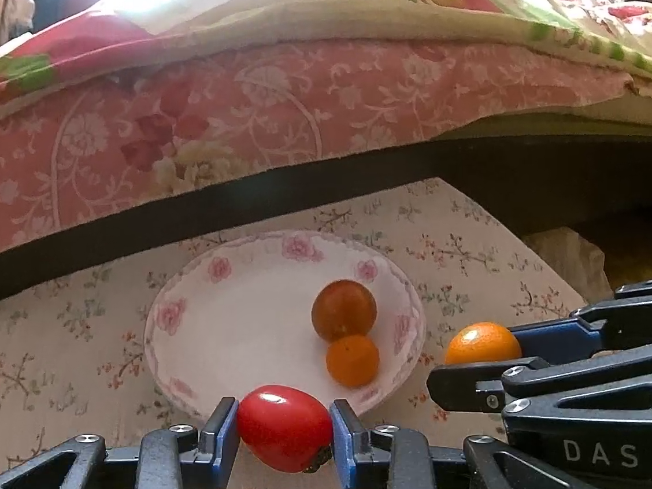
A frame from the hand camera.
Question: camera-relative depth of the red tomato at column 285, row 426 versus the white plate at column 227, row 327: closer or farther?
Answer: Closer

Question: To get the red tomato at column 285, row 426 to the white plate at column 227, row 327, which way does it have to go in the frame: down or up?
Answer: Up

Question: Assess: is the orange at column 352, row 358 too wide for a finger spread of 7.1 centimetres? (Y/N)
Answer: N

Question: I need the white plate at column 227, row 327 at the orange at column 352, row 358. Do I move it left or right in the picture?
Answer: Right

